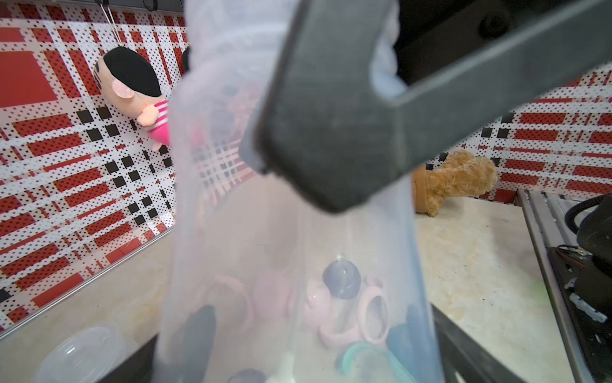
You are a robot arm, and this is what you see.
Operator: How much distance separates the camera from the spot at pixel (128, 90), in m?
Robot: ~0.378 m.
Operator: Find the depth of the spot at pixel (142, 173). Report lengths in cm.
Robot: ~52.3 cm.
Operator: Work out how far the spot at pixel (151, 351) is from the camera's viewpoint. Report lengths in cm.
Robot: ~6.5 cm.
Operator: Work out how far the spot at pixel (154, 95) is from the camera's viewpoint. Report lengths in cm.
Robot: ~41.8 cm.
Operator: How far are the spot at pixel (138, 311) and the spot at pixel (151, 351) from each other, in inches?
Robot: ~15.9 in.
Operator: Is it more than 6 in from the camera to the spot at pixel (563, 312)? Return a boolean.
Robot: True
